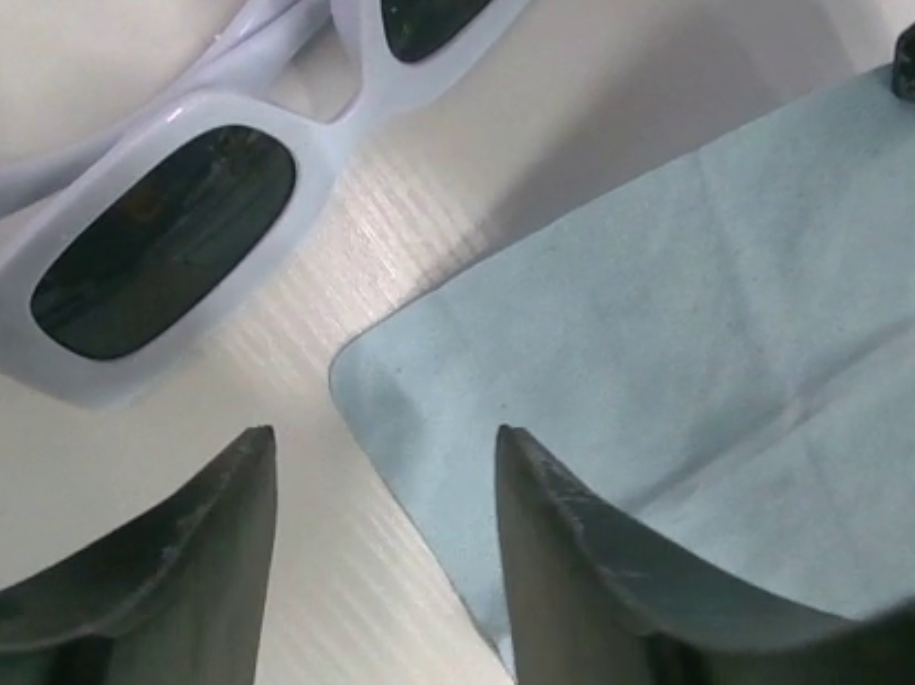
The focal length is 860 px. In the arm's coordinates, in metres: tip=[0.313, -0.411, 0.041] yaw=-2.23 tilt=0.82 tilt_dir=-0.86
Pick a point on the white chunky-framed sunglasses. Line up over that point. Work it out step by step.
White chunky-framed sunglasses: pixel (281, 120)
Going straight down, the gripper lands at: (360, 424)
Offset right in the image ≈ -0.017 m
Offset up in the image ≈ 0.055 m
Image right, in the arm's axes = (cos(yaw), sin(yaw)) = (cos(-2.23), sin(-2.23)) = (-0.612, -0.790)
Image up, in the arm's axes = (-sin(yaw), cos(yaw)) = (0.790, -0.612)
Move = offset right × image right + offset up × image up = -0.017 × (-0.612, -0.790) + 0.055 × (0.790, -0.612) = (0.054, -0.020) m
Goal = tip + move = (0.313, -0.411) + (0.054, -0.020) = (0.367, -0.431) m
Length of the move = √(0.054² + (-0.020)²) = 0.058 m
Lined up before the move (within 0.02 m)? 0.058 ≥ 0.02, so no
